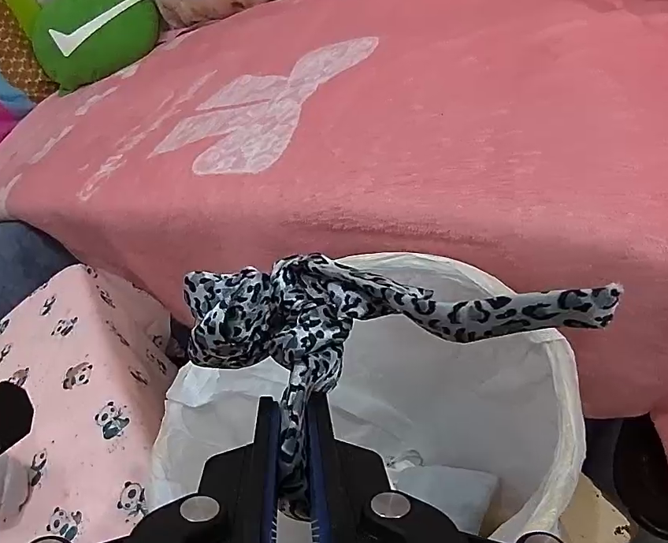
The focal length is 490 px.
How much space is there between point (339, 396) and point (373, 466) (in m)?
0.298

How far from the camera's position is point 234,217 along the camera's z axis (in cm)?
40.8

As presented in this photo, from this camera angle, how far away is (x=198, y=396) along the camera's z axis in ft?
0.958

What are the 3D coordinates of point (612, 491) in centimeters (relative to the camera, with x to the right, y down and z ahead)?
(31.2, 23.4, 43.5)

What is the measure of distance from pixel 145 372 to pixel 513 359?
1.058ft

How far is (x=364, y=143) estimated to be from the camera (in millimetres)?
386

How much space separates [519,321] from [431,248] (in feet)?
0.647

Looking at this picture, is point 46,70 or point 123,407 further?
point 46,70

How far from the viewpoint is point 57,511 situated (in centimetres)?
27.7

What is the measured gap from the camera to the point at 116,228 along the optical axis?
53.0 centimetres

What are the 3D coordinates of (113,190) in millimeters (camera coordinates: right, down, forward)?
(-251, -96, 517)

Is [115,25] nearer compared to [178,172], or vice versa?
[178,172]

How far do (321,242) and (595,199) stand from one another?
200mm

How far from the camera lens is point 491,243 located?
0.292 metres

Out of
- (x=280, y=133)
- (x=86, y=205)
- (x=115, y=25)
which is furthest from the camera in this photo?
(x=115, y=25)

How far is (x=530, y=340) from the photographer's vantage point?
246 mm

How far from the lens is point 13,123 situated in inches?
40.03

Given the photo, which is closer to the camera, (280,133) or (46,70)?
(280,133)

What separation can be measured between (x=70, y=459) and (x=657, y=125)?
0.492 metres

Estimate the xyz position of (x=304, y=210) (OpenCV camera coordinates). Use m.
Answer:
(-0.022, -0.046, 0.367)

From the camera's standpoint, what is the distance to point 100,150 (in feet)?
2.094

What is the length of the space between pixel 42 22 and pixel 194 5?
427mm

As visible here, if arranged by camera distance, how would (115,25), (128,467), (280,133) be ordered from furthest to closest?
(115,25)
(280,133)
(128,467)
